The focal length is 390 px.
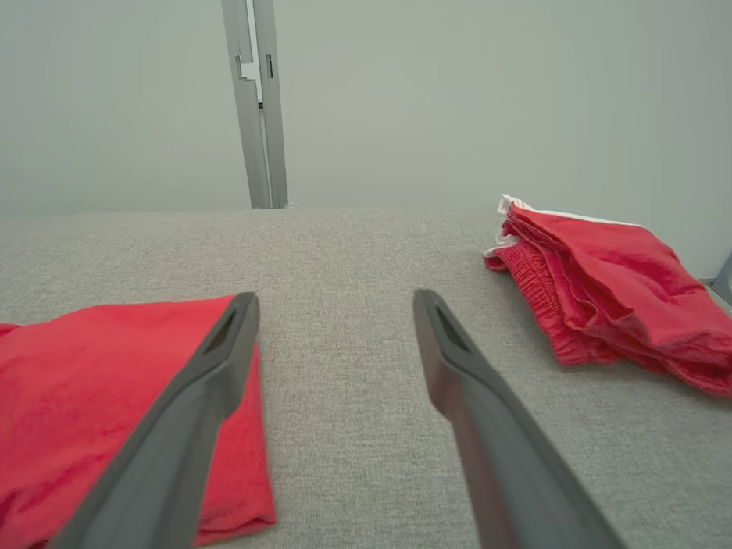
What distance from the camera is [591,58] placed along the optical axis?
0.65 m

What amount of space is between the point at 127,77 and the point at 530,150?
2.339 ft

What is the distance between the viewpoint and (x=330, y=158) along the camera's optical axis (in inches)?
28.16

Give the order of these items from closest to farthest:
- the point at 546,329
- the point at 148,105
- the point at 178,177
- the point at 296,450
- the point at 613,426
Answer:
the point at 296,450 < the point at 613,426 < the point at 546,329 < the point at 148,105 < the point at 178,177

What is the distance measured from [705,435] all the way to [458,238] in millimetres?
231

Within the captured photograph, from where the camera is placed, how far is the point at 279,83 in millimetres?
634

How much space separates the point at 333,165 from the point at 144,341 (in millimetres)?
575

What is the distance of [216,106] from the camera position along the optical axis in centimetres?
63.4

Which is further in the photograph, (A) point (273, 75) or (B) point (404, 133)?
(B) point (404, 133)

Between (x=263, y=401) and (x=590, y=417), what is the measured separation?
0.18 m

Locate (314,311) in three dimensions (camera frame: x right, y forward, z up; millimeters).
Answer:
(-38, 282, -27)

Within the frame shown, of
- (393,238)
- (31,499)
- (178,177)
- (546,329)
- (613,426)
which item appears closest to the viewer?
(31,499)

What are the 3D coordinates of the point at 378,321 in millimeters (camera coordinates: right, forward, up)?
(8, 277, -33)

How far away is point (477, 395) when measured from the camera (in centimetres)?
7.8

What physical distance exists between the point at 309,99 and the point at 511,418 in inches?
26.65

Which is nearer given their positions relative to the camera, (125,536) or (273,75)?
(125,536)

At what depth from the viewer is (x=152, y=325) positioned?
0.725 feet

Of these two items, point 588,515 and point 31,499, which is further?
point 31,499

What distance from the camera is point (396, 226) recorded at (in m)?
0.41

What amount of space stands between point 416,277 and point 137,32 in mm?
604

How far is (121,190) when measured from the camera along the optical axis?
0.70 metres

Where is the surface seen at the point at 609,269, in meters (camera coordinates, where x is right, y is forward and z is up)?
(0.150, 0.255, 0.003)

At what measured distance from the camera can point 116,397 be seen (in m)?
0.17
